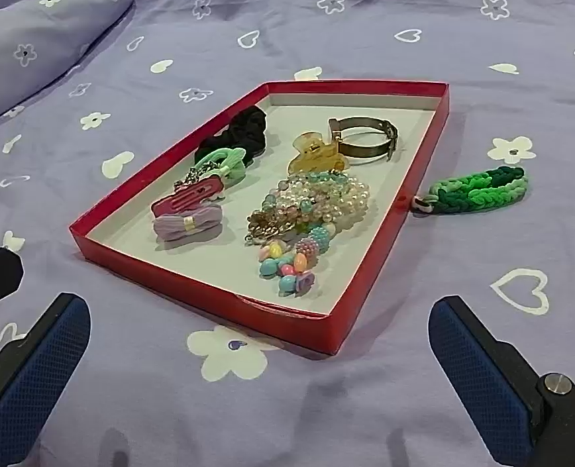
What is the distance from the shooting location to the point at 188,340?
0.633 feet

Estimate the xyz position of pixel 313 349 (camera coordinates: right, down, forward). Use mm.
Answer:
(12, 55, 186)

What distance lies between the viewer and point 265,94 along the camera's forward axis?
0.451 m

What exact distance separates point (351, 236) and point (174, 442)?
0.521 ft

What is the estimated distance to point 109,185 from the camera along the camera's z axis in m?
0.362

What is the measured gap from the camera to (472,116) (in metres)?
0.343

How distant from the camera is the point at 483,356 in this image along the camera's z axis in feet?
0.286

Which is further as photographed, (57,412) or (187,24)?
(187,24)

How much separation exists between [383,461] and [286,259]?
5.07 inches

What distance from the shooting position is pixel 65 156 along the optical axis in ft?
1.381

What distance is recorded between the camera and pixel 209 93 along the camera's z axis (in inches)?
19.25

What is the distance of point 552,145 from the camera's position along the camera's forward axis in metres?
0.288

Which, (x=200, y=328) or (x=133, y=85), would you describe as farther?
(x=133, y=85)

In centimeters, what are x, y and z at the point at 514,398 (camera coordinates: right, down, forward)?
(4.9, 3.7, 7.3)

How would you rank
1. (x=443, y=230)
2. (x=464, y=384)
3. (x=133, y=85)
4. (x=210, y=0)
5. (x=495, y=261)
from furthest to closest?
(x=210, y=0), (x=133, y=85), (x=443, y=230), (x=495, y=261), (x=464, y=384)

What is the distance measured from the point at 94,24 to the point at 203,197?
61.7cm

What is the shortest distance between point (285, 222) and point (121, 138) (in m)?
0.278
